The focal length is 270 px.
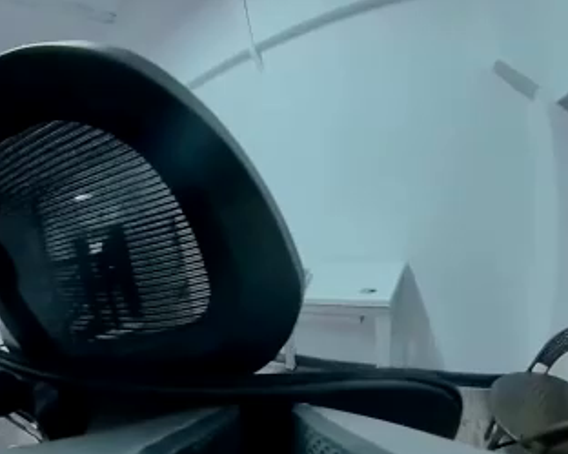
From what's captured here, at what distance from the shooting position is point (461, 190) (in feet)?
4.121

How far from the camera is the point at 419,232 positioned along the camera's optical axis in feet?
4.516

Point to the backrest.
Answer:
(99,228)

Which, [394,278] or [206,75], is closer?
[394,278]

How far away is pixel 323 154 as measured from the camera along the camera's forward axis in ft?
5.173

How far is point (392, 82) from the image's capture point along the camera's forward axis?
4.412ft

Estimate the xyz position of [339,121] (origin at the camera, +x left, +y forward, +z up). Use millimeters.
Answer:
(-308, 1506, 588)

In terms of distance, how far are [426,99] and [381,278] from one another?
3.021 feet

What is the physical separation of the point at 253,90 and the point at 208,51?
0.507 m

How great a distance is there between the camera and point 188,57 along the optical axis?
1.905 m

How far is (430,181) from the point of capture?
132.4 centimetres

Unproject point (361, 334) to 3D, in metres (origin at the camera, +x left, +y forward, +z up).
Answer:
(-0.479, 1.562, -0.641)

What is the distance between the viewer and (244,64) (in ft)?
5.699

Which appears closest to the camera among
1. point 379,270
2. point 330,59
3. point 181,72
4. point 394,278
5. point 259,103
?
point 394,278

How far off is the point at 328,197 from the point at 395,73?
2.484 ft

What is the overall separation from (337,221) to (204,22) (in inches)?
67.96

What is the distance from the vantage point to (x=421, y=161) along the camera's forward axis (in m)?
1.334

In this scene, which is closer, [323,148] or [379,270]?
[379,270]
